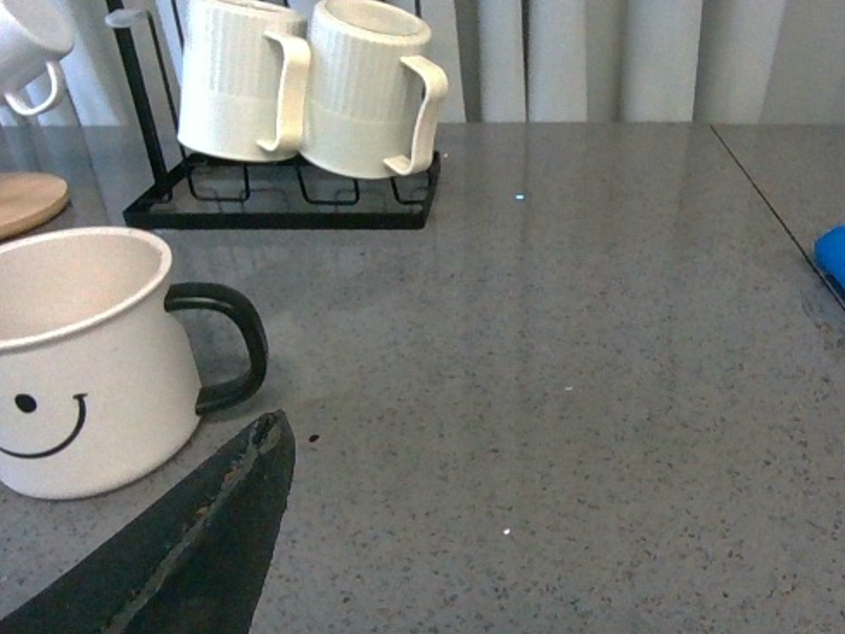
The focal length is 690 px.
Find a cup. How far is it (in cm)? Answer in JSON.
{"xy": [61, 356], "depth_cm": 24.8}
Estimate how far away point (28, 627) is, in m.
0.06
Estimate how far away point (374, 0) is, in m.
0.50
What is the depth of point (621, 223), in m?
0.52
